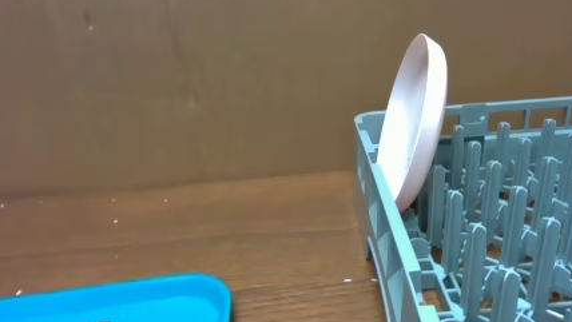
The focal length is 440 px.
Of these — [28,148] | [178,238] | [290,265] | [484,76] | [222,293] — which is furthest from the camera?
[28,148]

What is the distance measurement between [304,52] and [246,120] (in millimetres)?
121

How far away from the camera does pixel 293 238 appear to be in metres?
0.47

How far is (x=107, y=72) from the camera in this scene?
59.6 cm

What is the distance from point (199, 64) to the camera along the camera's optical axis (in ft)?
1.92

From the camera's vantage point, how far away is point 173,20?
0.57 meters

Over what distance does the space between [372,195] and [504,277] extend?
16.1cm

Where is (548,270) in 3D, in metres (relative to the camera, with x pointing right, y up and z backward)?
(0.193, -0.080, -0.295)

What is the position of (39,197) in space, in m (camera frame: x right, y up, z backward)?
(-0.359, -0.054, -0.667)

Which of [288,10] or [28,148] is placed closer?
[288,10]

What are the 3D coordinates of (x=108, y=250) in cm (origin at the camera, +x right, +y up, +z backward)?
(-19.7, -10.1, -50.0)

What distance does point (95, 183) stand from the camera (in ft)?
2.16

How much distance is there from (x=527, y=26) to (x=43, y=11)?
0.61m

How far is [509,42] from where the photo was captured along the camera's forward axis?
560 millimetres

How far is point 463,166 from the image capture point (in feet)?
1.62

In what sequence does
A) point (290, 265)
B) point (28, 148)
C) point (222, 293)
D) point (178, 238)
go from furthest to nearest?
point (28, 148) > point (178, 238) > point (290, 265) > point (222, 293)

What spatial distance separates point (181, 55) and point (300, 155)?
0.675ft

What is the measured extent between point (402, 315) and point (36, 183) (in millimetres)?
604

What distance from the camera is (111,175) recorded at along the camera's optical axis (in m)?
0.65

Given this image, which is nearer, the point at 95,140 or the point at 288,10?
the point at 288,10

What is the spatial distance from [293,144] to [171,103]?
0.17 metres

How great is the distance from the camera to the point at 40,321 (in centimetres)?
39.3

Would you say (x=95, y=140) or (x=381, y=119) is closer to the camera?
(x=381, y=119)
